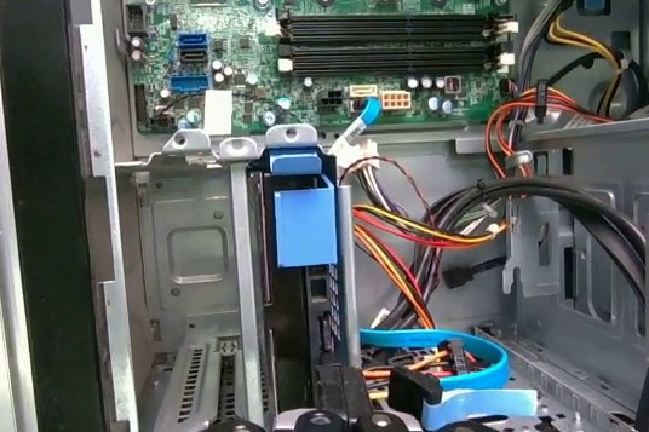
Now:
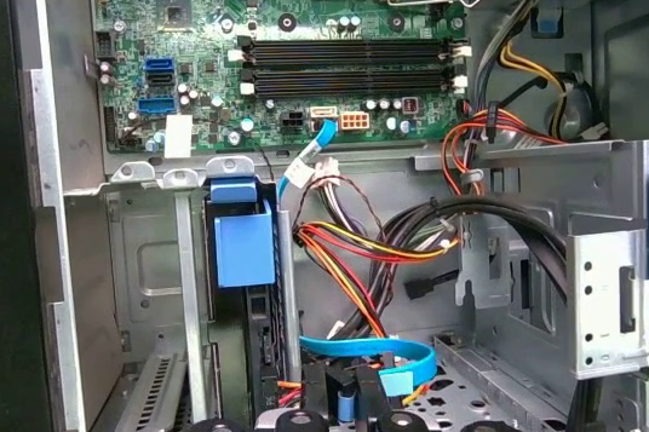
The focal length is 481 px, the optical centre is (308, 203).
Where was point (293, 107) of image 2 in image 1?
[331, 85]
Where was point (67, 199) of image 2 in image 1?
[116, 169]
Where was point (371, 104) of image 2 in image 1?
[413, 83]
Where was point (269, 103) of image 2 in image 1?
[307, 81]
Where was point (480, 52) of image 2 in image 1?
[524, 29]
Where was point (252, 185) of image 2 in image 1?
[315, 156]
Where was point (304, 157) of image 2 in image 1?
[348, 136]
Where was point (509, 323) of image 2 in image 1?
[557, 313]
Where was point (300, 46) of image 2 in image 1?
[340, 21]
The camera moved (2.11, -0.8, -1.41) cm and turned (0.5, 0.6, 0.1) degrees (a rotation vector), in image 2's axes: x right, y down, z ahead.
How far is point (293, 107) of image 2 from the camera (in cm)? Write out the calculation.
Same point in image 1: (331, 85)
Lens distortion: small
Without the rotation = (331, 85) rotated by (-0.5, -0.6, -0.1) degrees = (326, 89)
Parallax in x = 326 - 293 = 33 px
Pixels from centre = 326 - 308 = 18 px
Depth = (focal length * move right - pixels from centre * move ahead) / parallax = (481 * 2.11 - 18 * (-1.41)) / 33 = (1014.91 - (-25.38)) / 33 = 1040.29 / 33 = 31.5 cm
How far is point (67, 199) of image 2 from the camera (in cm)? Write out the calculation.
Same point in image 1: (116, 169)
Lens distortion: small
Without the rotation = (116, 169) rotated by (-0.5, -0.6, -0.1) degrees = (110, 173)
Parallax in x = 110 - 67 = 43 px
Pixels from centre = 110 - 308 = -198 px
Depth = (focal length * move right - pixels from centre * move ahead) / parallax = (481 * 2.11 - (-198) * (-1.41)) / 43 = (1014.91 - 279.18) / 43 = 735.73 / 43 = 17.1 cm
